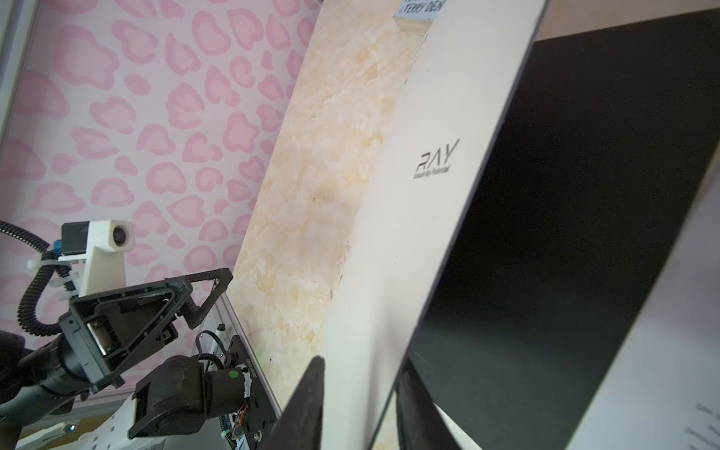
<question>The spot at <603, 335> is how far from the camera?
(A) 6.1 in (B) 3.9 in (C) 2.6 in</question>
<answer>(A) 6.1 in</answer>
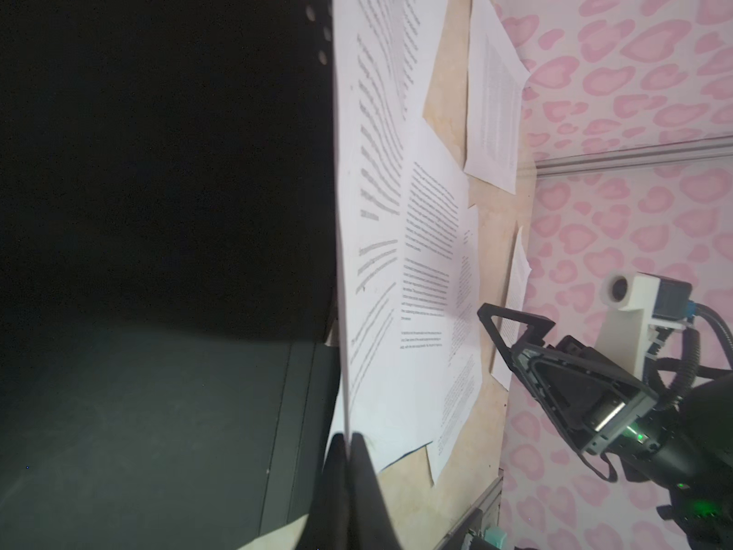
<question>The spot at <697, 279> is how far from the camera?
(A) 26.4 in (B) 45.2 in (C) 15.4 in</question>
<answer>(A) 26.4 in</answer>
